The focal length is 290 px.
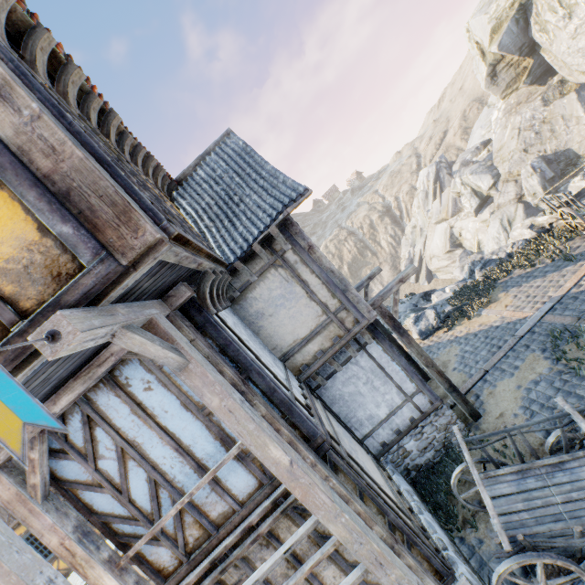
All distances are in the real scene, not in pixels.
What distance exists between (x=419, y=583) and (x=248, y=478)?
239 centimetres

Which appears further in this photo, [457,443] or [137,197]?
[457,443]

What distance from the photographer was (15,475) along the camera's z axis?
357 cm

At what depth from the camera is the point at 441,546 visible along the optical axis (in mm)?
4895

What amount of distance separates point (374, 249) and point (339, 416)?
160 ft

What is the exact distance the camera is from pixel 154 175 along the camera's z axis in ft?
22.1

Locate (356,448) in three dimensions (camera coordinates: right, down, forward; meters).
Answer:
(1.34, 3.25, 6.10)

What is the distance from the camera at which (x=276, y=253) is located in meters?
6.38

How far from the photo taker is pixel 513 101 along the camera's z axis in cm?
2966

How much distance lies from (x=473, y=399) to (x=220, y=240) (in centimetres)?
792

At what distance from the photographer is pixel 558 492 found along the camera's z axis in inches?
181

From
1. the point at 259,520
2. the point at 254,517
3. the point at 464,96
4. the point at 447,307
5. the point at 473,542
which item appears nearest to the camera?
the point at 254,517

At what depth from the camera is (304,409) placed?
15.4 feet

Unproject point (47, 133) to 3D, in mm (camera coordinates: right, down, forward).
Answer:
(-1727, -1120, 2066)

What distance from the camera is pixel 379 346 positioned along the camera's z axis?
7.22m

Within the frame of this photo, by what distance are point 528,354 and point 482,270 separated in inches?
240

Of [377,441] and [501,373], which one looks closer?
[377,441]

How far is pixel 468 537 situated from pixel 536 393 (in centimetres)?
355

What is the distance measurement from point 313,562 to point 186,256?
14.3ft

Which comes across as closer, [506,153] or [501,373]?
[501,373]

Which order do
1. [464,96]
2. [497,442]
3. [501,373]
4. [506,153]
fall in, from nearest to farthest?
[497,442] → [501,373] → [506,153] → [464,96]

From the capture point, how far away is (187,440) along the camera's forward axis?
404cm

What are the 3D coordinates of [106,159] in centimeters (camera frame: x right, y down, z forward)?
(-149, -107, 235)
